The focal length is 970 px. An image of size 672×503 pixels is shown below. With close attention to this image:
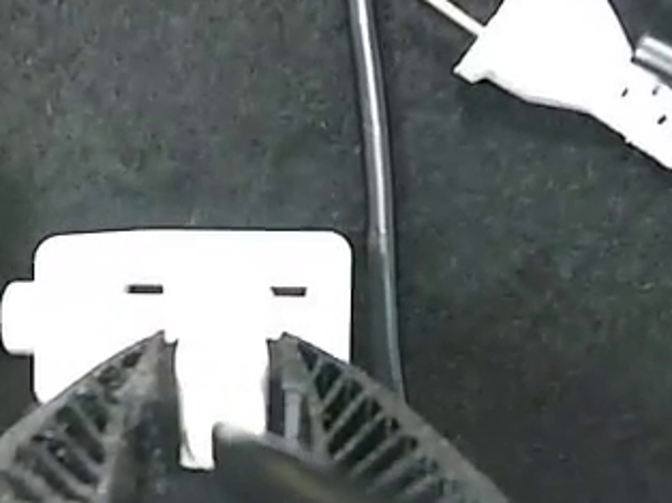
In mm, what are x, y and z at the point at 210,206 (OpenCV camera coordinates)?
(-22, -8, 168)

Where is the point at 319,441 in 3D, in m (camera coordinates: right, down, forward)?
(-0.002, 0.022, 0.114)

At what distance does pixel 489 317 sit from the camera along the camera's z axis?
163 millimetres

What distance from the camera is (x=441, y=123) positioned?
165mm

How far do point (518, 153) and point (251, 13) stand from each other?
2.04 inches

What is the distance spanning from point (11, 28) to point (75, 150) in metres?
0.03

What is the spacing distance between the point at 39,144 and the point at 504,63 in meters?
0.08

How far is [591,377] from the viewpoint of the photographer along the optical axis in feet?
0.53

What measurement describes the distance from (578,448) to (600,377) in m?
0.01

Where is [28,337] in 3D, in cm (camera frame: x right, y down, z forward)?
(-4.8, 1.3, 15.0)

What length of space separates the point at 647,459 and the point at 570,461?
0.01 m

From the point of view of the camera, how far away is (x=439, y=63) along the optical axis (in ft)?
0.54

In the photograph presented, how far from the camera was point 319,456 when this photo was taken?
4.37 inches

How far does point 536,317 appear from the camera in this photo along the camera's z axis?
16.3cm

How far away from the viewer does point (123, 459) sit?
108 mm

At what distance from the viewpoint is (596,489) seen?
16.2cm

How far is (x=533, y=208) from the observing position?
163mm

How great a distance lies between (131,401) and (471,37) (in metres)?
0.09
